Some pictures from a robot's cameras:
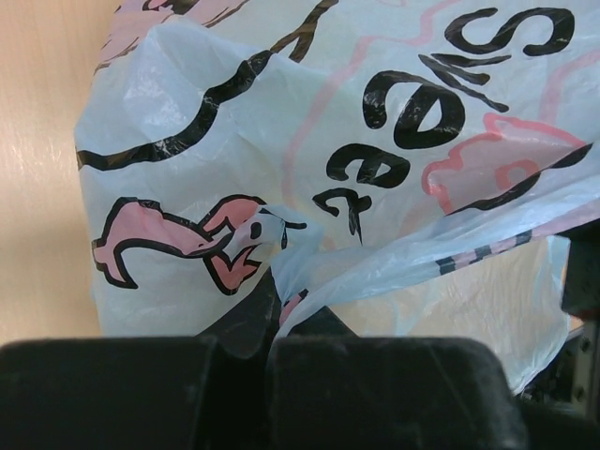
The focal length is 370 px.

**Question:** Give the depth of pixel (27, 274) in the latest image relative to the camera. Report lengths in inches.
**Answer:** About 7.8 inches.

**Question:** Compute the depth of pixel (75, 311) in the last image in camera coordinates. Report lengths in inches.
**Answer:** About 8.3 inches.

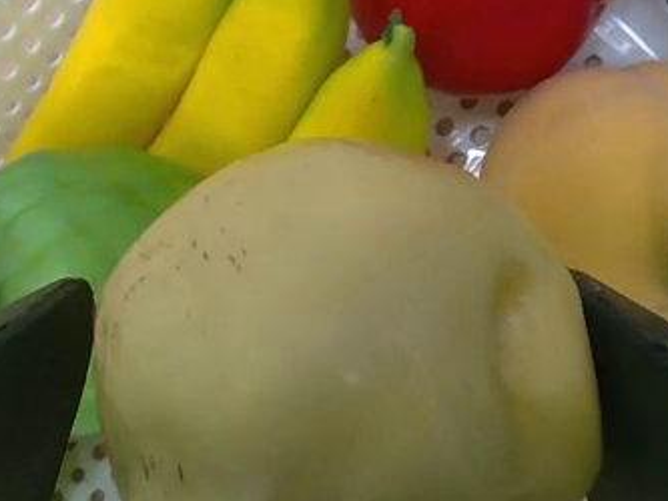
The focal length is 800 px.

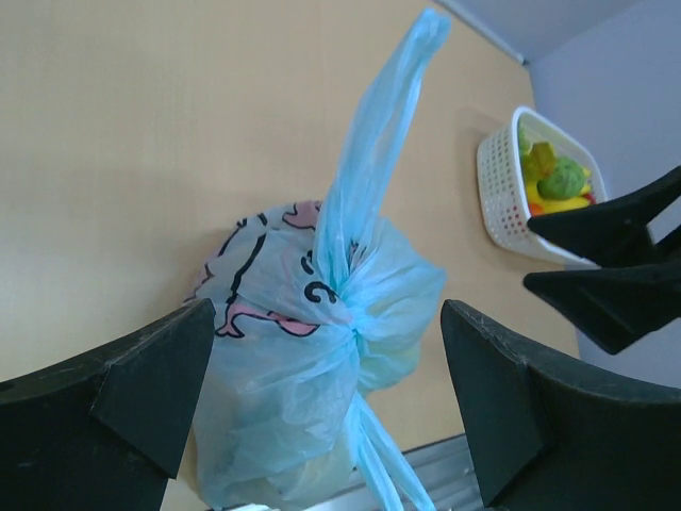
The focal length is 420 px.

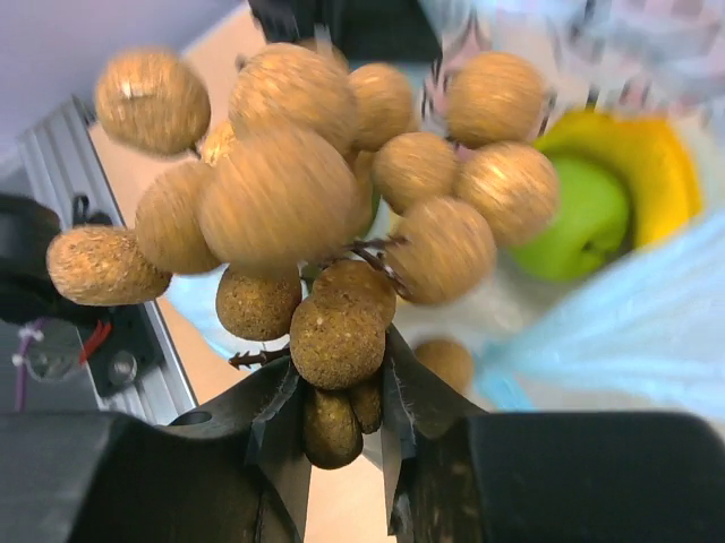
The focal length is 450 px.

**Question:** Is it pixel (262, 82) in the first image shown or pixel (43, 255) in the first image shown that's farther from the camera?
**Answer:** Pixel (43, 255) in the first image shown.

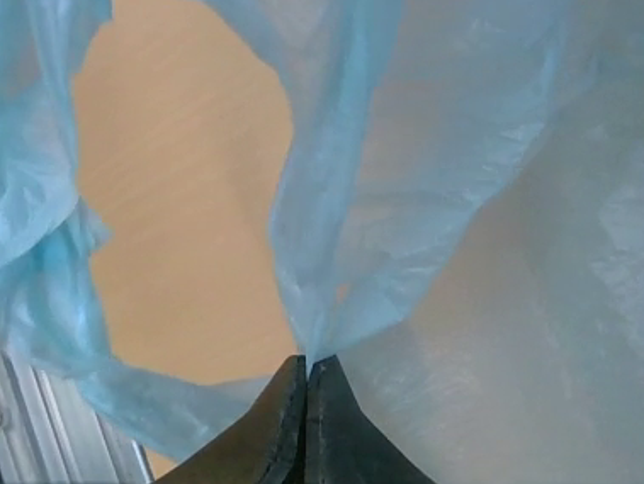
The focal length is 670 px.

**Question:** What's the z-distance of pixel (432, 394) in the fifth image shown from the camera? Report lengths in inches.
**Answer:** About 10.1 inches.

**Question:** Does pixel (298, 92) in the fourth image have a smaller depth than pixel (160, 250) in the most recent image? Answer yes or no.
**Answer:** Yes.

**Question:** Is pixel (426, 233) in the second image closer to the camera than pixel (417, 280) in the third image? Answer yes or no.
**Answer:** Yes.

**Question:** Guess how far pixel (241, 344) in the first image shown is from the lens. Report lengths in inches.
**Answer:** About 2.8 inches.

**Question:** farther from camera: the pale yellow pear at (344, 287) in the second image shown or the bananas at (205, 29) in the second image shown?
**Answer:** The bananas.

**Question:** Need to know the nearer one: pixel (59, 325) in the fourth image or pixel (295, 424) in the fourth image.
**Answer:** Pixel (295, 424) in the fourth image.

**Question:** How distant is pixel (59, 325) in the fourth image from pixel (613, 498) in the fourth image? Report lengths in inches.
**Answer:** About 20.8 inches.

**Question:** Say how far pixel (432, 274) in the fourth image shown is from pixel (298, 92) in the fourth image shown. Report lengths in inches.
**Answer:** About 2.0 inches.

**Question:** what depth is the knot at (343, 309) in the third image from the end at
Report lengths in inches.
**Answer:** About 10.7 inches.

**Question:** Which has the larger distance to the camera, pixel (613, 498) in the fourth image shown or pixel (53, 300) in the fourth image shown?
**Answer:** Pixel (53, 300) in the fourth image shown.

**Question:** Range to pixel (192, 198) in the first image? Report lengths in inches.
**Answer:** About 6.1 inches.

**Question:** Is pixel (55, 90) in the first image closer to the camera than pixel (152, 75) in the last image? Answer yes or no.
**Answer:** Yes.

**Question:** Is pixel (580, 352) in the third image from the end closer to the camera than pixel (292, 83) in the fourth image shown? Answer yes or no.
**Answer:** No.

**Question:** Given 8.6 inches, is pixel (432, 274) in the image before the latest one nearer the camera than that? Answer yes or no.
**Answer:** Yes.

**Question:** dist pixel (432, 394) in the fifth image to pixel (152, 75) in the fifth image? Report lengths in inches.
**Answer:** About 7.5 inches.

